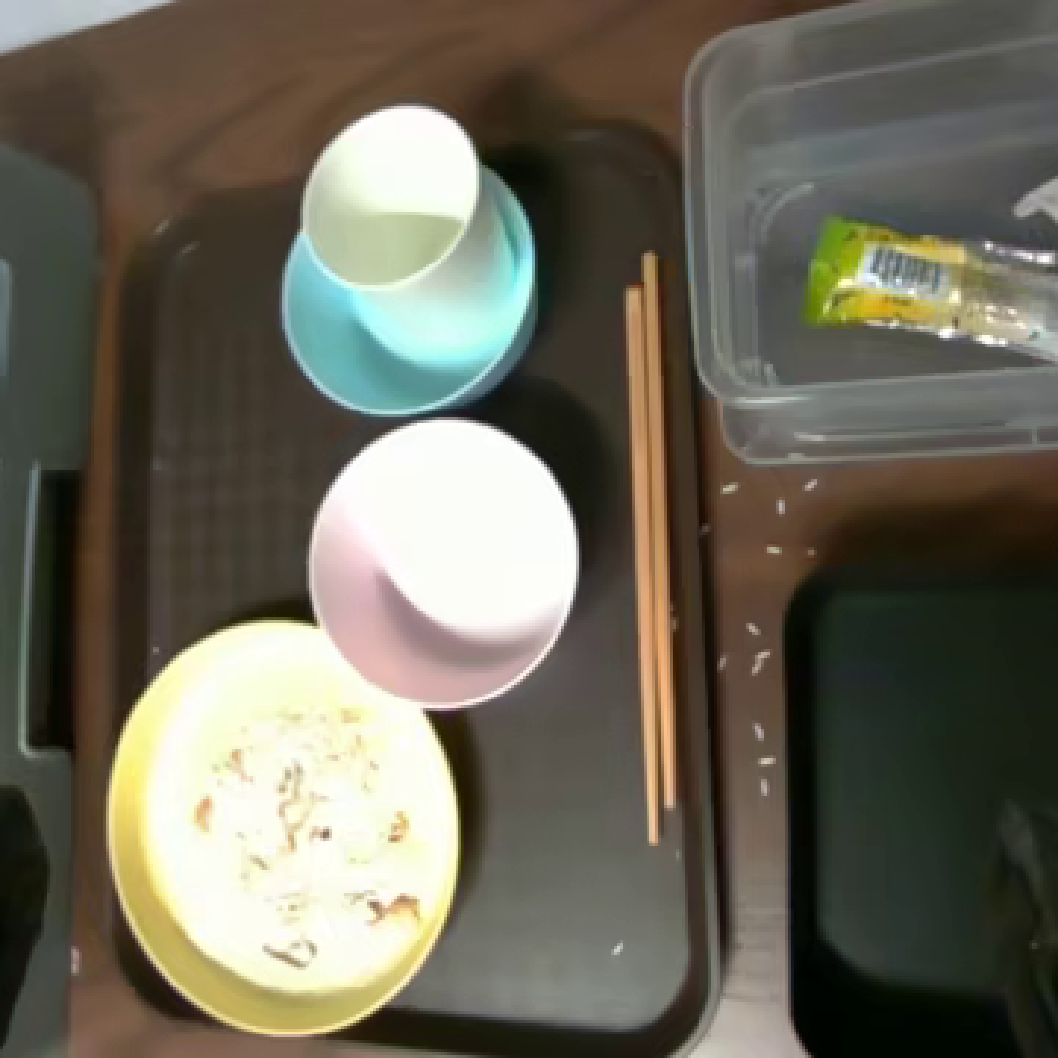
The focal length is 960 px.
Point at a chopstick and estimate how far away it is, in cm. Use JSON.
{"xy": [633, 295], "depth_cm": 42.5}
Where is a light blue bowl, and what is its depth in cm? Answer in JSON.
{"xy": [371, 380], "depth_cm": 43.9}
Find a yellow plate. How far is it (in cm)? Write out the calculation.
Pixel: (265, 659)
Endpoints: (129, 716), (428, 953)
Size in pixels = sqrt((428 - 129)**2 + (953 - 716)**2) = 382 px
True size ~ 18.5 cm
Depth = focal length * true size / size in pixels = 960 * 18.5 / 382 = 46.5 cm
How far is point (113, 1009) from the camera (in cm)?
48.0
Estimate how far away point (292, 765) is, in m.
0.452
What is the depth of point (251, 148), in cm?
50.7
